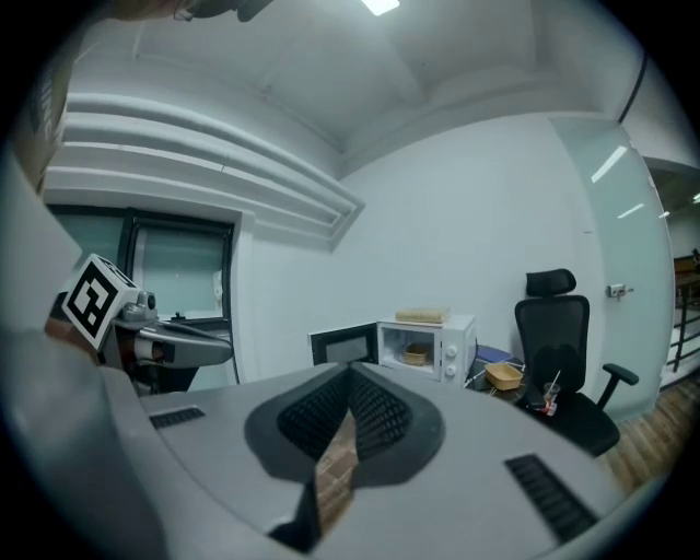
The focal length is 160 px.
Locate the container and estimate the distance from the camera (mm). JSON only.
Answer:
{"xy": [413, 356], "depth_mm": 700}

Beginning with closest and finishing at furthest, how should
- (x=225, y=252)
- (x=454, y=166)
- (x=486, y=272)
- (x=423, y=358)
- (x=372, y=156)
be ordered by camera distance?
(x=423, y=358) → (x=486, y=272) → (x=454, y=166) → (x=225, y=252) → (x=372, y=156)

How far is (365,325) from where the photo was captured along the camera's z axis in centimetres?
77.7

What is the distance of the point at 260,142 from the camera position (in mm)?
797

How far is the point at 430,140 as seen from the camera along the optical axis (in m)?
1.157

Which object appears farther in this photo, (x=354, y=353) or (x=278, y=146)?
(x=278, y=146)

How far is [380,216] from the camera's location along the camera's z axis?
1473 mm

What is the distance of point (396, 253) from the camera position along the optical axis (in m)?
1.362

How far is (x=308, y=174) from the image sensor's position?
113.1 centimetres

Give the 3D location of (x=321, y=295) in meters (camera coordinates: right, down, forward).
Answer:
(-0.315, 0.164, 1.677)

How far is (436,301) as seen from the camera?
1.144m

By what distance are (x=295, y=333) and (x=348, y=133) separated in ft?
8.562

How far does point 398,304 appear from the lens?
4.363 ft

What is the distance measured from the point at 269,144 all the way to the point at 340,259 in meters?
1.219

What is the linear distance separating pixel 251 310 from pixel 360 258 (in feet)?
3.491

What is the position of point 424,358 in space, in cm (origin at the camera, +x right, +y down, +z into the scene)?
(34.1, 36.4, 68.8)

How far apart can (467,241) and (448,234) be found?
14.4cm

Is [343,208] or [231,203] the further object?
[343,208]
